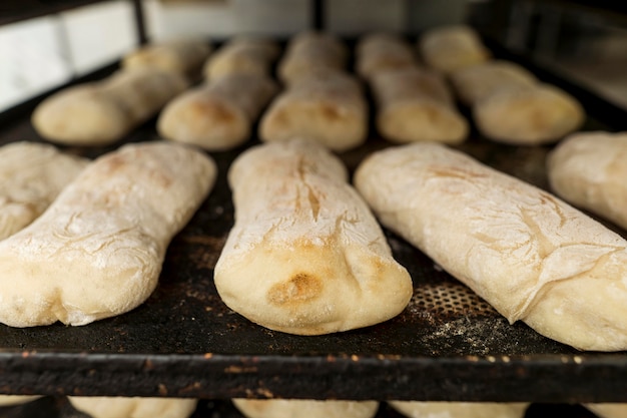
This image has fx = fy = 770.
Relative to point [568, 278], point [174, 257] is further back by 8.2 cm.
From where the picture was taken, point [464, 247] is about 44.3 cm away.
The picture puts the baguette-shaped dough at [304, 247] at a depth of 42.2 cm.
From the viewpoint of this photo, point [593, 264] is 40.4 cm away.
